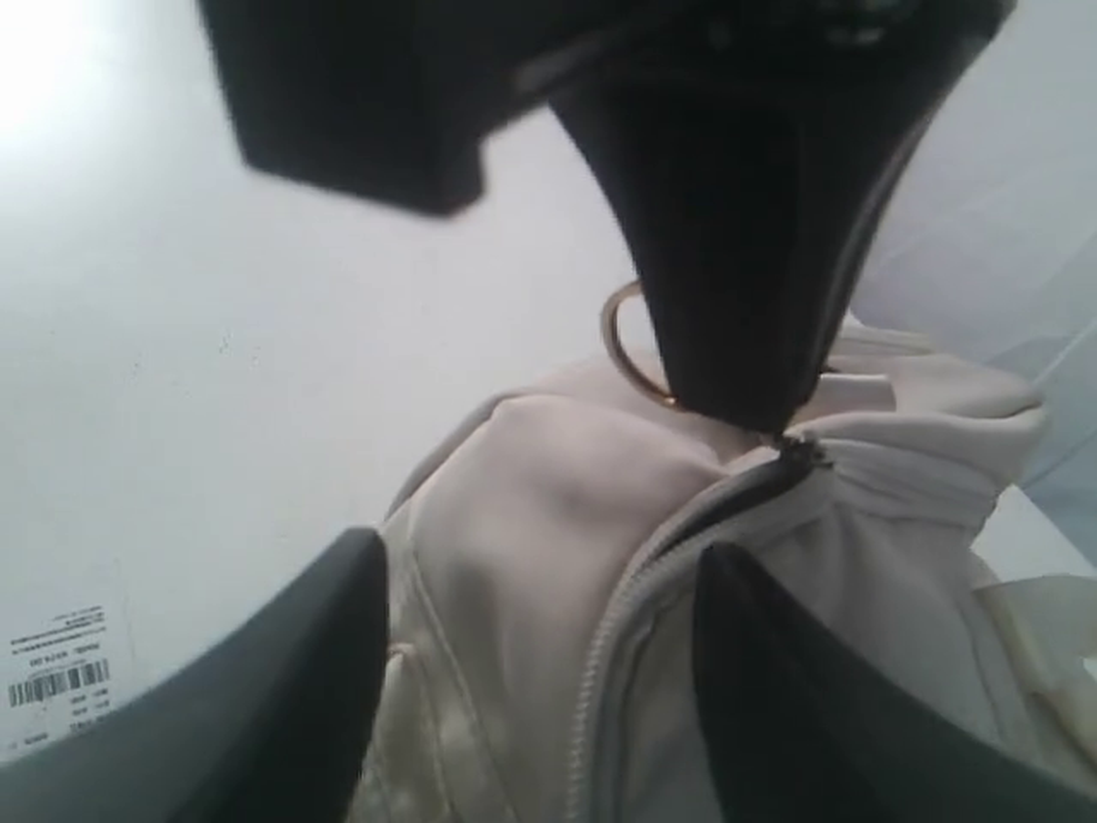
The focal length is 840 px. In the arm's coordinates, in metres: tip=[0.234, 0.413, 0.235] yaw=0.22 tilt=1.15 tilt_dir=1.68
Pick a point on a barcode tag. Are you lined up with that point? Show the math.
Barcode tag: pixel (65, 650)
Where the gripper would land, going straight down: below the picture
Offset right in the picture ≈ -0.112 m
Offset up in the picture ≈ 0.079 m
Picture right, in the arm's axes = (cos(yaw), sin(yaw)) = (cos(0.22), sin(0.22)) = (0.976, 0.218)
Picture up, in the arm's axes = (-sin(yaw), cos(yaw)) = (-0.218, 0.976)
Move = offset right * picture right + offset up * picture up = -0.112 * (0.976, 0.218) + 0.079 * (-0.218, 0.976) = (-0.127, 0.053) m
New position = tip + move = (0.234, 0.413) + (-0.127, 0.053) = (0.107, 0.466) m
Distance to move = sqrt((-0.127)^2 + 0.053^2) = 0.138 m
Lined up (within 0.02 m)? 0.138 >= 0.02, so no
